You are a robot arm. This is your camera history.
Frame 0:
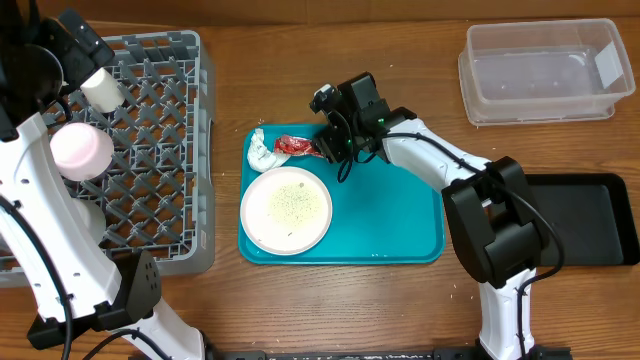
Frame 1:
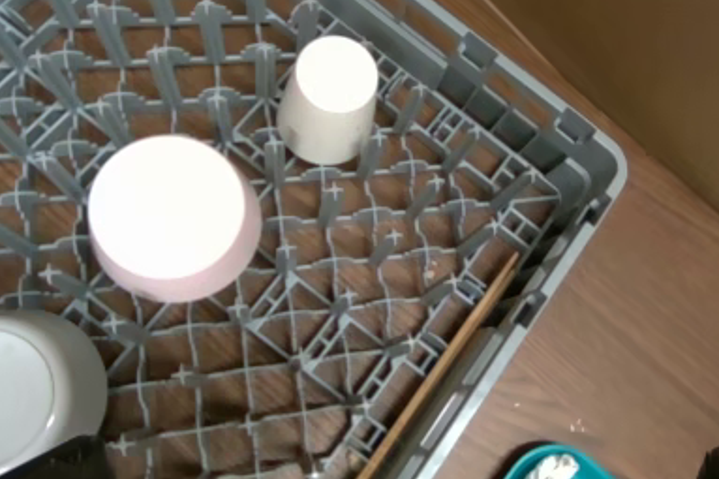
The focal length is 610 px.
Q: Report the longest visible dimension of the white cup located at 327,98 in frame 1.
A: ~10.3 cm.
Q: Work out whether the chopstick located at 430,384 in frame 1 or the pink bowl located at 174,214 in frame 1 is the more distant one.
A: The chopstick.
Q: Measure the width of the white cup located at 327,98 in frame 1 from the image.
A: ~6.3 cm.
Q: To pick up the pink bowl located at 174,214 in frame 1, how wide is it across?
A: ~10.7 cm.
